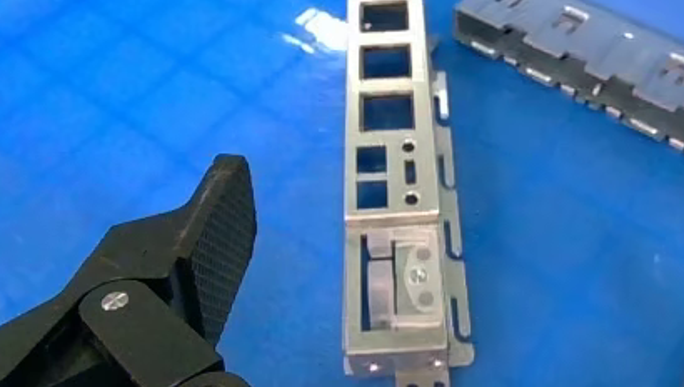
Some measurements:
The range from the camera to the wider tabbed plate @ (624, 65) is 0.229 m.
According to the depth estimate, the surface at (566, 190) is 0.226 m from the camera.
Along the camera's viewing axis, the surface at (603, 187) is 0.224 m out.
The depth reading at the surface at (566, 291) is 0.208 m.
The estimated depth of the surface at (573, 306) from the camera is 0.205 m.
